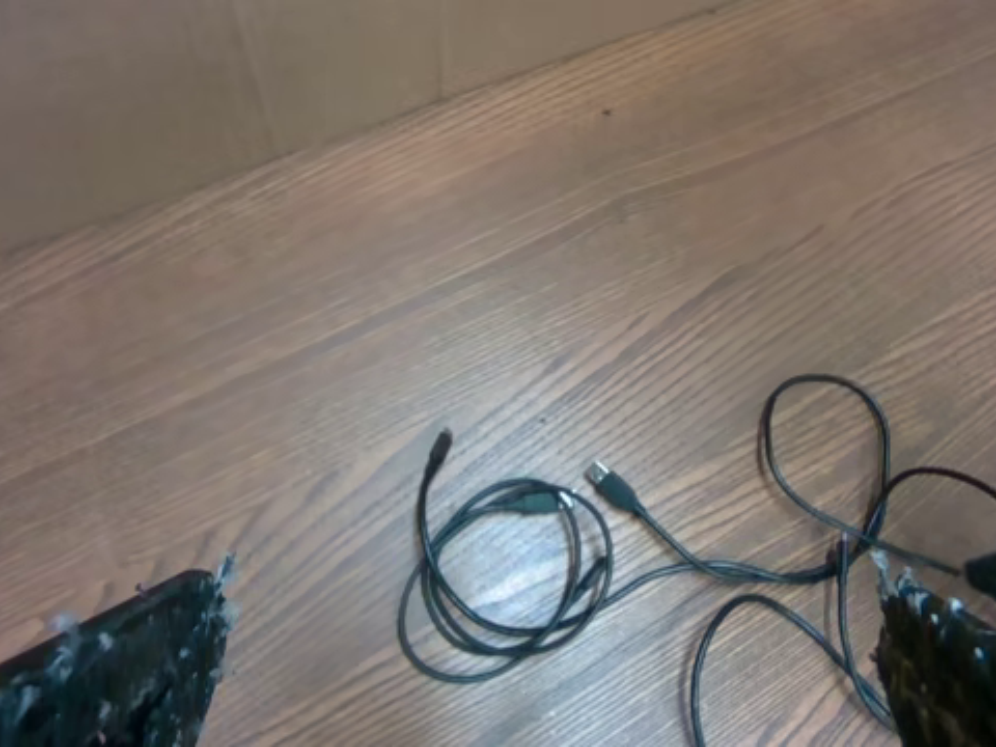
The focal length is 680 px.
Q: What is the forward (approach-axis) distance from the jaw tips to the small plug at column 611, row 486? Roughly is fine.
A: 0.32 m
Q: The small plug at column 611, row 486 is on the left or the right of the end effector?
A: right
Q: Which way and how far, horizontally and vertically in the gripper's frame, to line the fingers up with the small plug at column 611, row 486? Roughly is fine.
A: right: 0.04 m and down: 0.21 m
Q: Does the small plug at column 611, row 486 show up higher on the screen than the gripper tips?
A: yes
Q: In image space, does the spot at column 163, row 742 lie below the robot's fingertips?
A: yes
